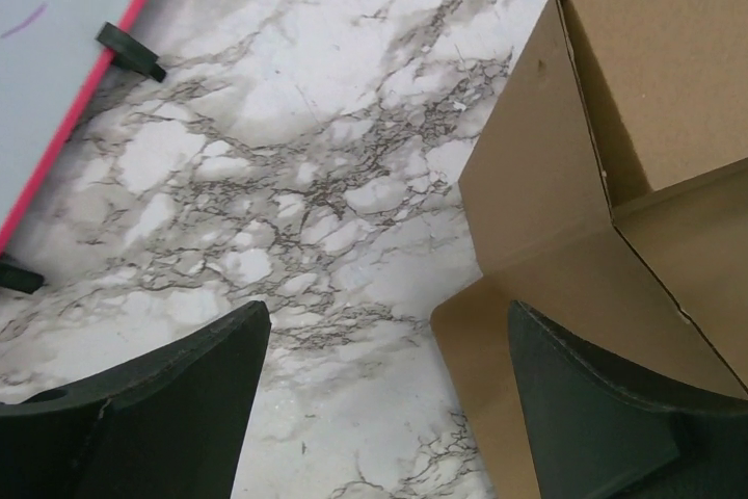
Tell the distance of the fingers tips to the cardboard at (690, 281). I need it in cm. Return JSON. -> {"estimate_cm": 24.1}
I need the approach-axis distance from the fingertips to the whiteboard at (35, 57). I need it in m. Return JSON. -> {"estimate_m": 0.165}
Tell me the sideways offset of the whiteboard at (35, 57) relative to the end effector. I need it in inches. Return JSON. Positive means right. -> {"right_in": -7.9}
